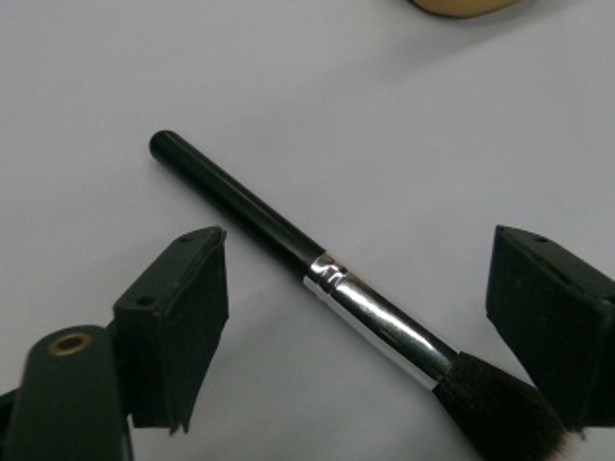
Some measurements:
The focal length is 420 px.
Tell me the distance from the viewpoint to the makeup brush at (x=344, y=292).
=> 11.8 centimetres
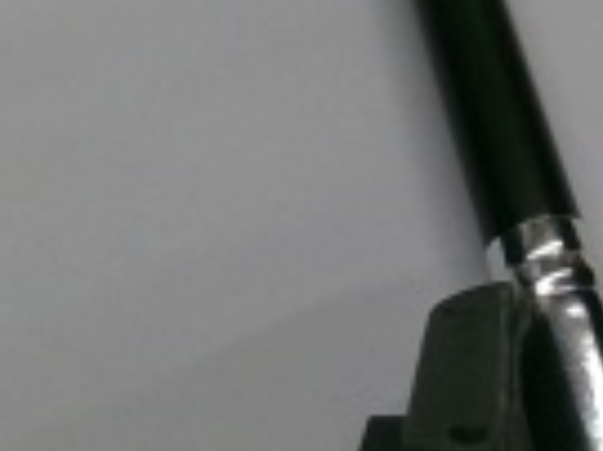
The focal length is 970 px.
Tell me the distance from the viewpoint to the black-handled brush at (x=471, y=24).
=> 12.1 centimetres
